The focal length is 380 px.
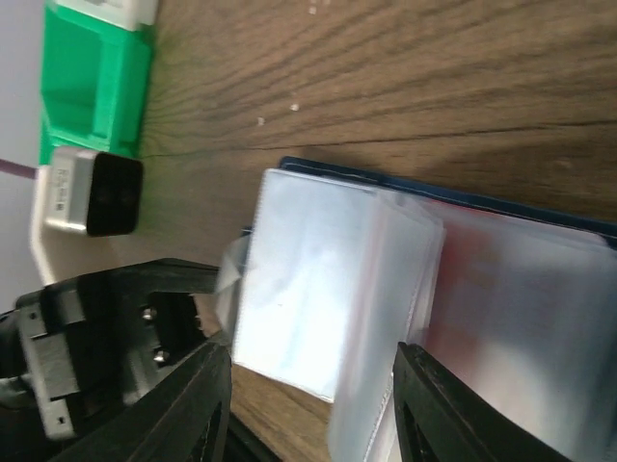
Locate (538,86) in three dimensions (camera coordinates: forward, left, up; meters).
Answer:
(0.111, -0.069, 0.043)

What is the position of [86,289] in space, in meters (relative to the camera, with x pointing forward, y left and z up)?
(0.164, 0.097, -0.026)

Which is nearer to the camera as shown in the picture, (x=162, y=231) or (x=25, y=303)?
(x=25, y=303)

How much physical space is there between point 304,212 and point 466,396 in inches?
4.14

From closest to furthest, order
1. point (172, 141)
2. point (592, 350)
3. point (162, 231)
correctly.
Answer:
point (592, 350), point (172, 141), point (162, 231)

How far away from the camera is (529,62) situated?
0.113 metres

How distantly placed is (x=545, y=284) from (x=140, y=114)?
41.5 centimetres

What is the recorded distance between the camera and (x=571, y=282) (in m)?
0.103

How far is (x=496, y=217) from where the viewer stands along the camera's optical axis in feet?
0.380

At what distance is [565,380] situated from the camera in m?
0.104

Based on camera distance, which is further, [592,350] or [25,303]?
[25,303]

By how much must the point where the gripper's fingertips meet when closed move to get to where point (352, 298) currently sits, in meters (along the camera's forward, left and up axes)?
(0.054, -0.017, 0.007)

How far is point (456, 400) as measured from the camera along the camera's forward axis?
6.3 cm

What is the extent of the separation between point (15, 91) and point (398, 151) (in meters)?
0.639

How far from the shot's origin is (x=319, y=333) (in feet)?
0.524

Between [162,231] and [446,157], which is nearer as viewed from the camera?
[446,157]

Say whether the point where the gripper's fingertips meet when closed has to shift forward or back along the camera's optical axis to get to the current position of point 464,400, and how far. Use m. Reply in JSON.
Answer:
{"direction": "back", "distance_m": 0.032}

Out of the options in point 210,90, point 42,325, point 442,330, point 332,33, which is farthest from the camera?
point 210,90

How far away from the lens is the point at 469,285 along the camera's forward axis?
0.121 meters

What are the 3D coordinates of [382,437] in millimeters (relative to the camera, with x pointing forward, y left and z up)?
(125, -25, -70)

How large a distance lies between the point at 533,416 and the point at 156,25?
0.429m

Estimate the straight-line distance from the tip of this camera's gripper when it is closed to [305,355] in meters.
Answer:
0.072

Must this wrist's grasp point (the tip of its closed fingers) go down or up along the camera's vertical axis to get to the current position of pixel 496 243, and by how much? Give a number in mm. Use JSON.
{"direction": "up", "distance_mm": 31}

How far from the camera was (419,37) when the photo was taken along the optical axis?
0.142 m

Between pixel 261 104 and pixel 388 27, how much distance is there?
9.6cm

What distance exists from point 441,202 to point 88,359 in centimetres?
16.0

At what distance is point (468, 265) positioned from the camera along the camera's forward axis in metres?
0.121
